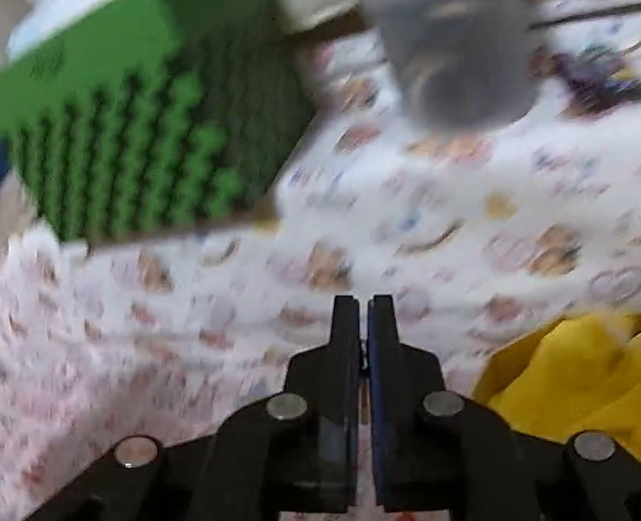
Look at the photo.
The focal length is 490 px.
Tell me the distance between the camera and pixel (617, 374).
(A) 389 mm
(B) 215 mm
=> (B)
Of pixel (336, 379) and pixel (629, 92), which one is farther from the camera?
(A) pixel (336, 379)
(B) pixel (629, 92)
=> (B)
camera to pixel (310, 421) distance pls
(A) 332 mm
(B) 83 mm
(C) 166 mm
=> (B)
I need to know if pixel (167, 51) is closer than 400 mm to the camera.
(A) No
(B) Yes
=> (B)
At what distance from the camera does pixel (610, 46) appear?
(A) 361 mm
(B) 250 mm
=> (B)
